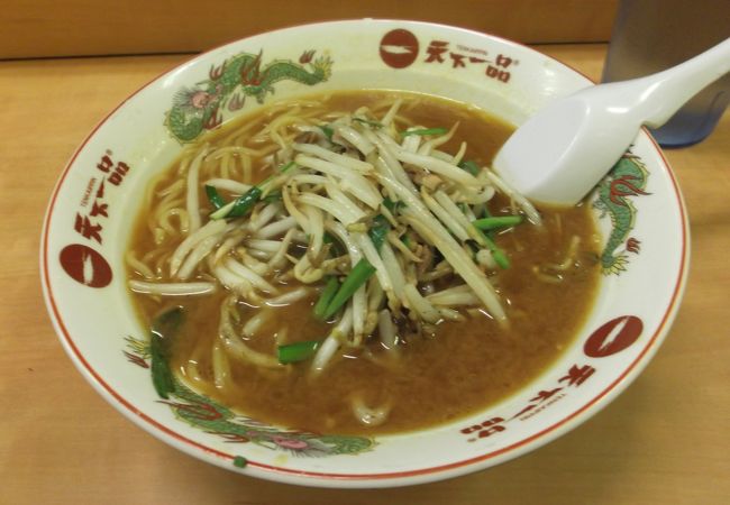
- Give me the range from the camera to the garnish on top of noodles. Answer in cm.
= 29.1
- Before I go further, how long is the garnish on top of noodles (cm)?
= 14.6
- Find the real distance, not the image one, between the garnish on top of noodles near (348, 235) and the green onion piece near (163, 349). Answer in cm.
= 7.2
